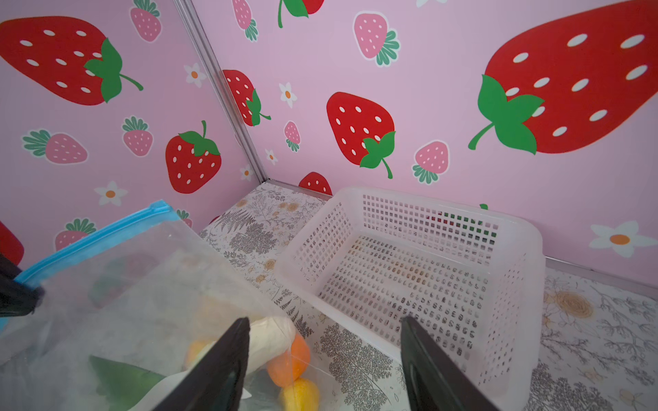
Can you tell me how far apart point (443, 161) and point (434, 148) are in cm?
3.0

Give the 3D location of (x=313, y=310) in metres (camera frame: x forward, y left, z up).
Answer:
(0.443, 0.023, -0.200)

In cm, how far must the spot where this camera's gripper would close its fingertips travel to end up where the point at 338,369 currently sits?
32.8

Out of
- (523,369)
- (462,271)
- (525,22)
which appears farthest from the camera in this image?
(462,271)

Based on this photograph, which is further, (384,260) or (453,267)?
(384,260)

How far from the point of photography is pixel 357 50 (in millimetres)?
441

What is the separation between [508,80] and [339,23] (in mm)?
299

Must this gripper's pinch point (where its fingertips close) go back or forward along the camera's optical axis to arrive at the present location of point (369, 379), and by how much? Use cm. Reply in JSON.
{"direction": "forward", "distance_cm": 24.2}

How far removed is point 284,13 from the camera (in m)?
0.495

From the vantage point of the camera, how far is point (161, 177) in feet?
2.276

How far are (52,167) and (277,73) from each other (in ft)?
1.838

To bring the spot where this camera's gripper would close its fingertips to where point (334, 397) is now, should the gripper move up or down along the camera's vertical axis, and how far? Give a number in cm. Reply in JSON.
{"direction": "down", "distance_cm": 21.6}

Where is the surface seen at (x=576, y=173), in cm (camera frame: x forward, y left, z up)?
(33.7, -36.7, 3.6)

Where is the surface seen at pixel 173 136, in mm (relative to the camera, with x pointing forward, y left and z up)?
(697, 459, 180)

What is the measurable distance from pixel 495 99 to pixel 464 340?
343 millimetres

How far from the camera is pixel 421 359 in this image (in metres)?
0.074

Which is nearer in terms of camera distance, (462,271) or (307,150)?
(462,271)

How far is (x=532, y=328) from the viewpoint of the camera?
244mm

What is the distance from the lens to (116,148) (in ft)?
1.982

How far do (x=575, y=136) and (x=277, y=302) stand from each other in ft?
1.793

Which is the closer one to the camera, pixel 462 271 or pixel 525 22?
pixel 525 22

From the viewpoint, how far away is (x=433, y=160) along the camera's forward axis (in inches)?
18.30

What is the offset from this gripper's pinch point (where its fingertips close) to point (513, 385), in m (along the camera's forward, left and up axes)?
(0.122, -0.178, -0.114)

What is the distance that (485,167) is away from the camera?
1.351 ft

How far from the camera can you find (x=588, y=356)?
29.7 cm

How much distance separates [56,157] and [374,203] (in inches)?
28.91

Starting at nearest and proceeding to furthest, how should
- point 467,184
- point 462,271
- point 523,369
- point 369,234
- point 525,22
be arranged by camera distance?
1. point 523,369
2. point 525,22
3. point 462,271
4. point 467,184
5. point 369,234
